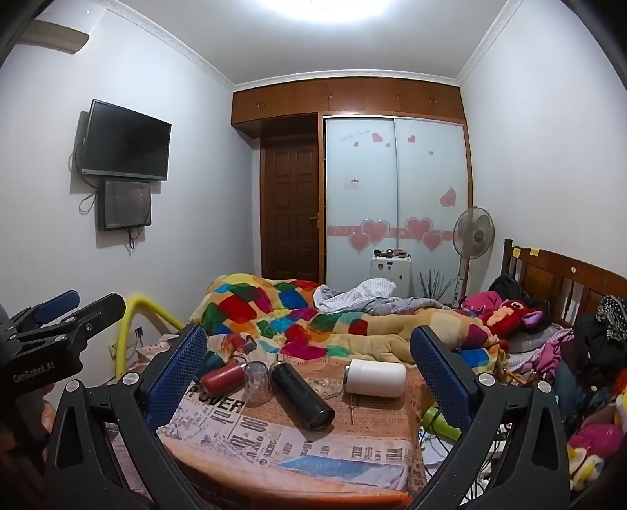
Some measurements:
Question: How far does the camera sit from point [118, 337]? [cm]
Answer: 110.2 centimeters.

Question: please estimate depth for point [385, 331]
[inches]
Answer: Approximately 34.9 inches.

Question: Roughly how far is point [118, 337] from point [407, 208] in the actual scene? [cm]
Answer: Estimated: 257.7 centimeters.

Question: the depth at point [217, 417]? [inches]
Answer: Roughly 17.0 inches from the viewpoint.

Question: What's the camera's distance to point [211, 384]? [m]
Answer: Maybe 0.482 meters.

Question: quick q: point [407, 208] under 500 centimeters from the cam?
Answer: yes

